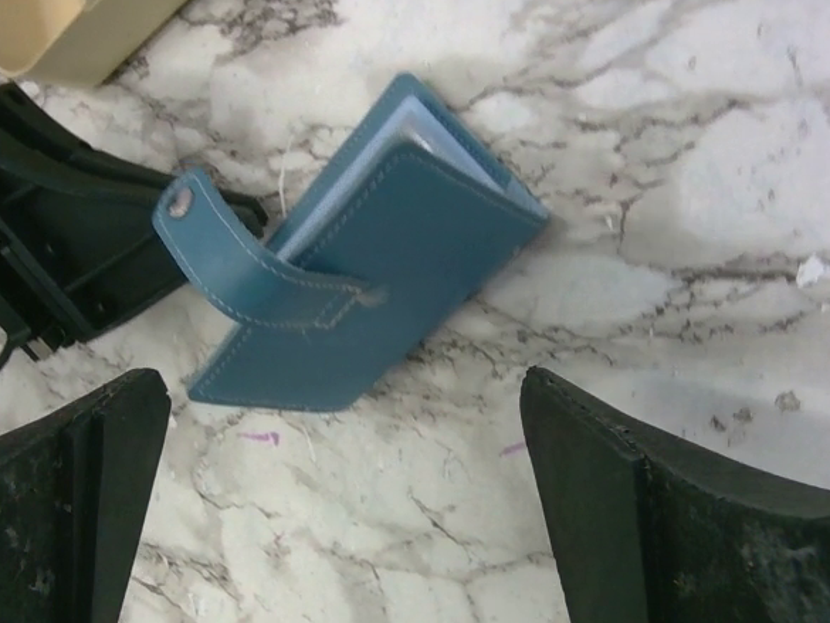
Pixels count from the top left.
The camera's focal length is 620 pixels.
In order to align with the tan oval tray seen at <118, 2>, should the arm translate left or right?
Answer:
left
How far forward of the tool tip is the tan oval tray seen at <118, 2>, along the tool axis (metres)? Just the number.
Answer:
0.198
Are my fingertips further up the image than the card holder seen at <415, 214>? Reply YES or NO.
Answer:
NO
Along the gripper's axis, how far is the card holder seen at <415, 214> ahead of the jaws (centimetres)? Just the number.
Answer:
4.8
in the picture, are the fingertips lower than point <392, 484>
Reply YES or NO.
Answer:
NO
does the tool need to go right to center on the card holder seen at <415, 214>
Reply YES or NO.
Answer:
YES
